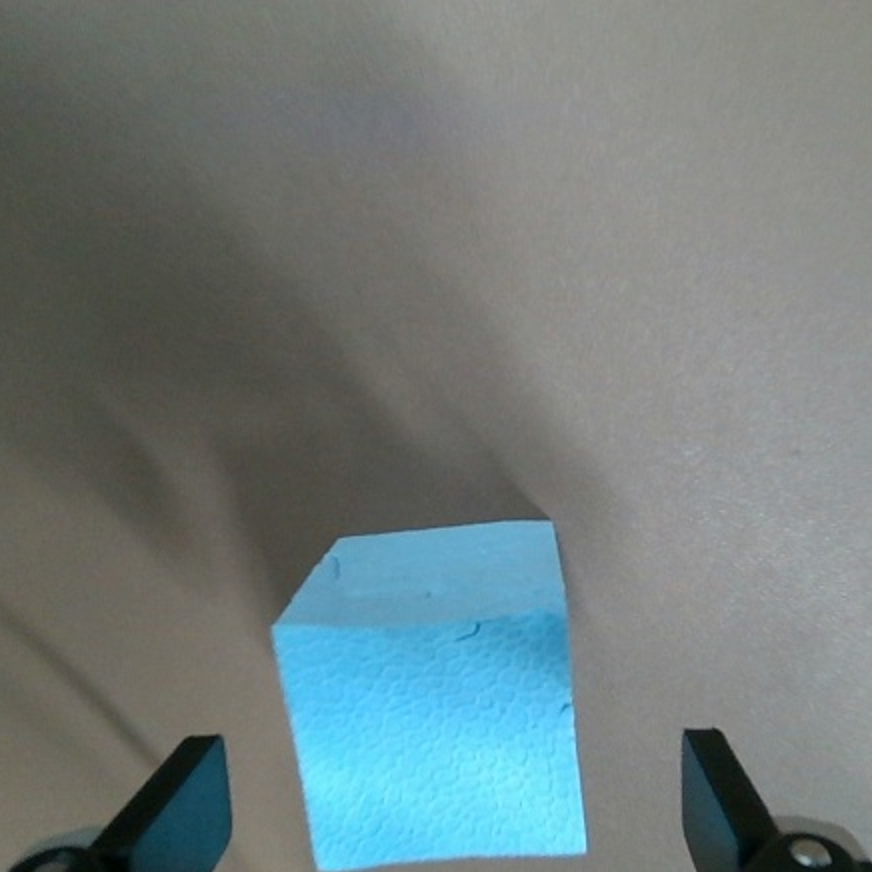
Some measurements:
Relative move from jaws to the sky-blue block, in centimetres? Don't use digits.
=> one centimetre to the left, three centimetres up and one centimetre back
